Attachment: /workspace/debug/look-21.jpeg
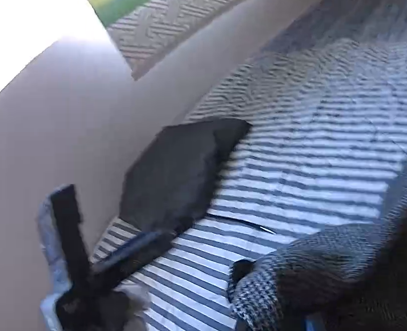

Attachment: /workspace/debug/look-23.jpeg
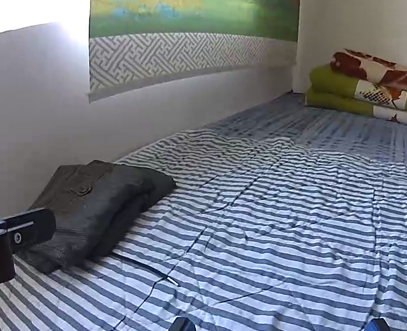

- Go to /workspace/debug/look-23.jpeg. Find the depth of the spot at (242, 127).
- 108.1 centimeters
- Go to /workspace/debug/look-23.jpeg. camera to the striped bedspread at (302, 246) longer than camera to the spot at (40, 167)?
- no
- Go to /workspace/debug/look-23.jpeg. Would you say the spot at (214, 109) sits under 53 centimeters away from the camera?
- no
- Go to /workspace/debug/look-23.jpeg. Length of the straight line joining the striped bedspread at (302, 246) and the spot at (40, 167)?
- 57.3 centimeters
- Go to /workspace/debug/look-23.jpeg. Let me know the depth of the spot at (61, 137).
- 66.7 centimeters
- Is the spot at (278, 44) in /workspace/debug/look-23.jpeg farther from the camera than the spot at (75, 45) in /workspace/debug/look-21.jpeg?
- yes
